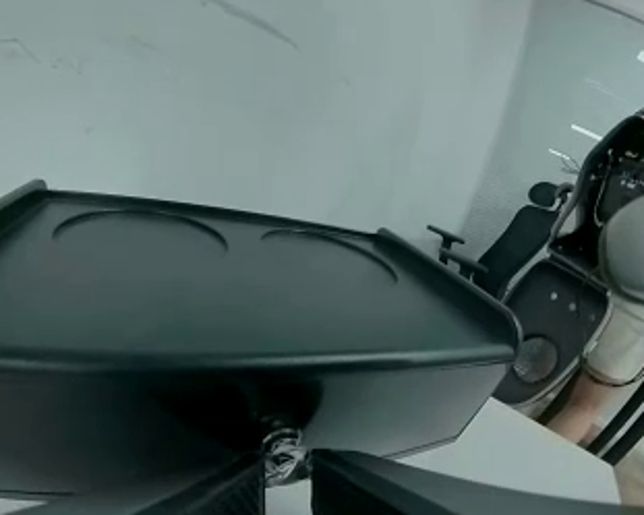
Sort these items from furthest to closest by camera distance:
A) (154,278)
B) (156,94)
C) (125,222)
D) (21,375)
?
(156,94) → (125,222) → (154,278) → (21,375)

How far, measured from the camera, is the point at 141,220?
0.14 metres

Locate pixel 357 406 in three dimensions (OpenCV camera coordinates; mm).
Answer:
(14, 55, 108)

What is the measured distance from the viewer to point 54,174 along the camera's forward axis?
279mm

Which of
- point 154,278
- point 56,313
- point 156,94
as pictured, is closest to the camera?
point 56,313

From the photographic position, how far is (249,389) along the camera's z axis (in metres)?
0.09

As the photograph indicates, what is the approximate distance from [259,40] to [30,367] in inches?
21.87

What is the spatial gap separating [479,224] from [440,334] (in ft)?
6.77

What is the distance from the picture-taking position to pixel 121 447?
0.260ft

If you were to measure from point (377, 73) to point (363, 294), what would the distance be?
35.47 inches

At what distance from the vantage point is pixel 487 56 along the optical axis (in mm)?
1694

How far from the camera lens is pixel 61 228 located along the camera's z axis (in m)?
0.12

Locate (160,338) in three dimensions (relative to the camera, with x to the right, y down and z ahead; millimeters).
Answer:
(-50, 24, 86)

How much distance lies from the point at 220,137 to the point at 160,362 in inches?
18.73

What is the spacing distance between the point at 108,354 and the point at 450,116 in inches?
77.45

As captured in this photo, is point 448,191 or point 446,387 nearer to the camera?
point 446,387

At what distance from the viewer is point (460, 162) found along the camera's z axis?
190.9 centimetres

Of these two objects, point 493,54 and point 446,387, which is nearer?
point 446,387

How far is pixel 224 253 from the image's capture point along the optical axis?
13.6cm

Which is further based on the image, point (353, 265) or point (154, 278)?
point (353, 265)

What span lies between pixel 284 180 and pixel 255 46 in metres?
0.29

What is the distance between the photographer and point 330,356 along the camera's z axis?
0.10m

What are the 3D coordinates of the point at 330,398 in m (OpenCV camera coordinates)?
(0.004, 0.049, 0.102)
